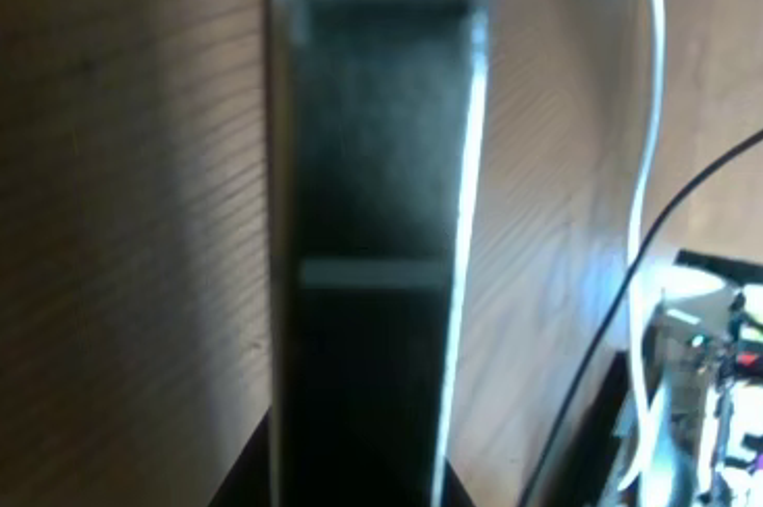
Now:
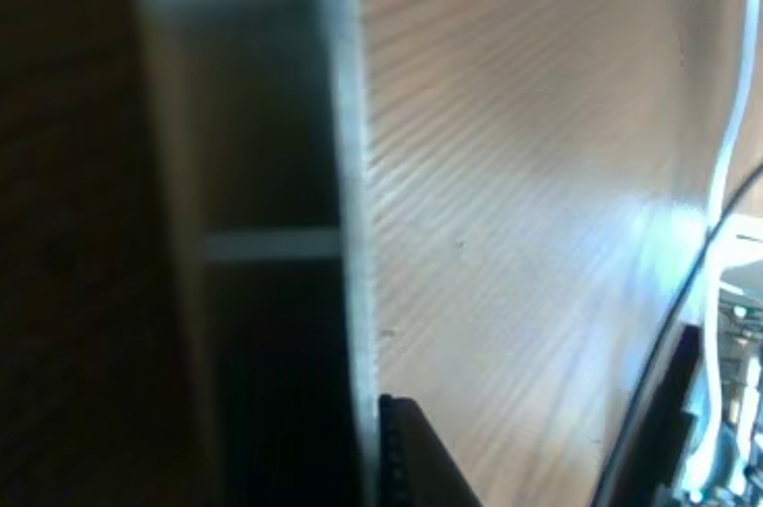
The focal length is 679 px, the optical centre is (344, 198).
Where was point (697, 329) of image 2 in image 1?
[625, 353]
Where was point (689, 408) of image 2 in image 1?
[618, 431]
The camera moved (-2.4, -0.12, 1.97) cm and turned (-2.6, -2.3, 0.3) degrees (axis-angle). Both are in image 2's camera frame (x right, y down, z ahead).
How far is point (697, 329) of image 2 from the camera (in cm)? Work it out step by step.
Same point in image 1: (625, 353)
Lens distortion: small
Without the rotation = (625, 353) rotated by (2.6, 2.3, -0.3) degrees = (655, 322)
Parallax in x = 655 - 697 = -42 px
Pixels from centre = 655 - 344 = 311 px
Depth = (focal length * move right - pixels from centre * move ahead) / parallax = (679 * (-2.4) - 311 * 1.97) / (-42) = (-1629.6 - 612.67) / (-42) = -2242.27 / (-42) = 53.4 cm
